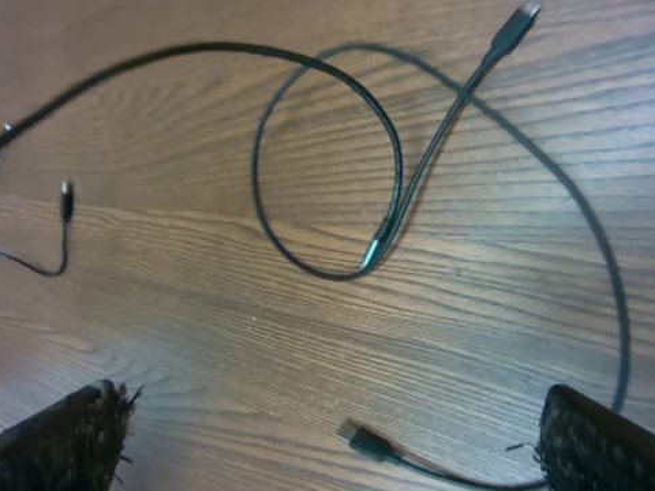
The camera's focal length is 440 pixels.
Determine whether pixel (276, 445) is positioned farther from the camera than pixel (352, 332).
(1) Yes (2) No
(1) Yes
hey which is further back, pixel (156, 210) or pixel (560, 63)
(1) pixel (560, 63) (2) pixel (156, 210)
(2) pixel (156, 210)
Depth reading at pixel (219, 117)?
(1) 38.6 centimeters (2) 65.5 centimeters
(1) 38.6 centimeters
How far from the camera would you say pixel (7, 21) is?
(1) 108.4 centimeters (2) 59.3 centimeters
(2) 59.3 centimeters
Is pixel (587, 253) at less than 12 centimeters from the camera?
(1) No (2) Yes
(1) No
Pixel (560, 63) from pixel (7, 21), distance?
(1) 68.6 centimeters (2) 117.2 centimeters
(1) 68.6 centimeters
